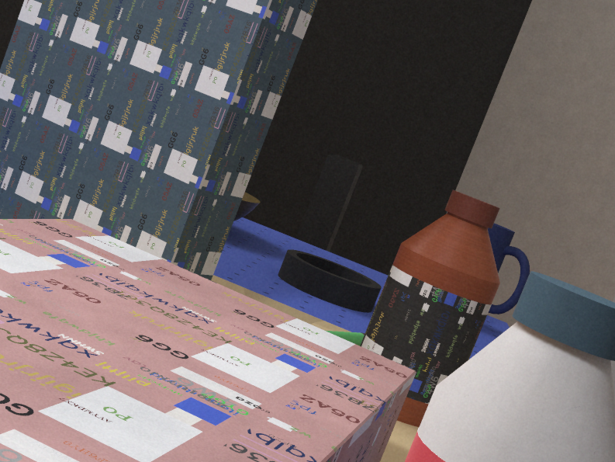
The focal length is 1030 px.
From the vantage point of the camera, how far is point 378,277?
122.1 centimetres

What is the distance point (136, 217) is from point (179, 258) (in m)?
0.040

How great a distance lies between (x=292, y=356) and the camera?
0.430 meters

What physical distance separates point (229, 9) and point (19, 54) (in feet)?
0.562

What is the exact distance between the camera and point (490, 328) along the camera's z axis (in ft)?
3.816

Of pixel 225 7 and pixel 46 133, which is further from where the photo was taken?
pixel 46 133

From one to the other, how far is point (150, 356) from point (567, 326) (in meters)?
0.150

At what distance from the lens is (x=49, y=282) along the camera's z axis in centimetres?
39.7

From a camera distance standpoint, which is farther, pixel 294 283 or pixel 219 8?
pixel 294 283

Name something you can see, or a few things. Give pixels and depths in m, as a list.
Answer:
- bottle (437,299): 0.590 m

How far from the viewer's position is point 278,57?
65.6cm

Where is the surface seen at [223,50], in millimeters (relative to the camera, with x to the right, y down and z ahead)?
(-52, -111, 636)

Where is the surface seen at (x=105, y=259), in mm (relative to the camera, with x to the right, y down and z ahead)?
(-93, 13, 477)

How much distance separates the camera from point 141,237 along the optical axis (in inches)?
25.74

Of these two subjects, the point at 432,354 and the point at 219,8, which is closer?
the point at 432,354

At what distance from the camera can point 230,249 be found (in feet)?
3.274

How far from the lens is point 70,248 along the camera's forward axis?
0.471m

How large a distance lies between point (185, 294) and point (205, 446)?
7.38 inches
